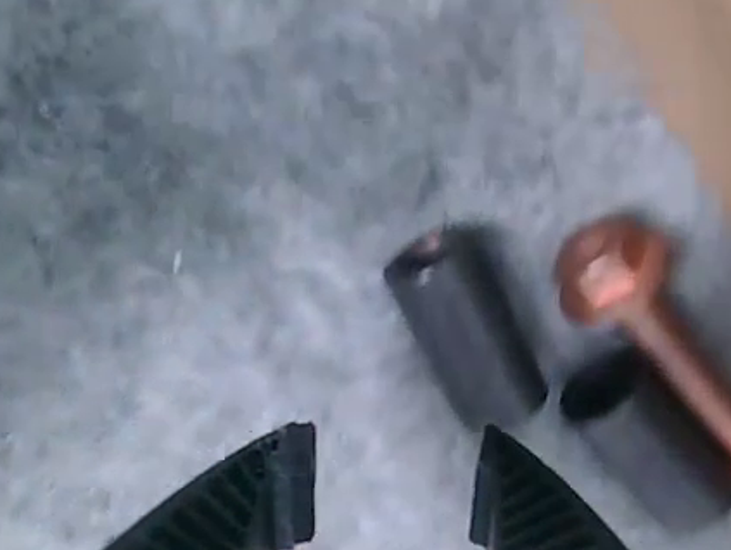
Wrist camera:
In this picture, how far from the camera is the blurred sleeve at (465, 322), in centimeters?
13.1
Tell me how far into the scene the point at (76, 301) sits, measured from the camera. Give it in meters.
0.148
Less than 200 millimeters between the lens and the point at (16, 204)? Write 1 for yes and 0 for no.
1
